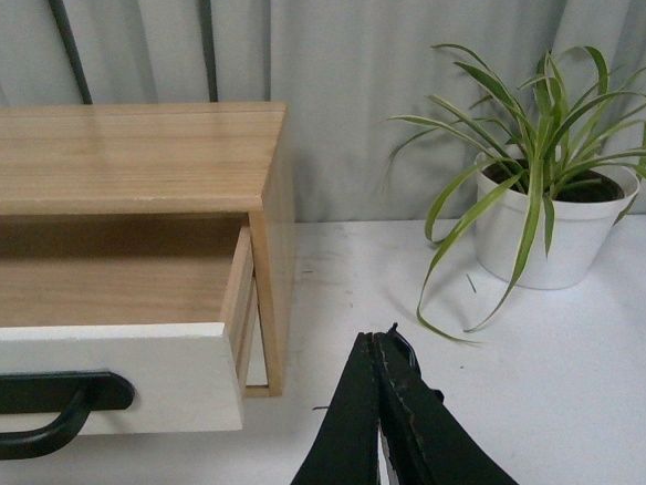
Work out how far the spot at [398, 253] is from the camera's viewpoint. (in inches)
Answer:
25.6
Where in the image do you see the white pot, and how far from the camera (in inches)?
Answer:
[574, 248], 20.5 inches
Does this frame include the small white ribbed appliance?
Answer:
nope
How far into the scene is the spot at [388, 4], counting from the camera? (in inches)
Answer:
20.9
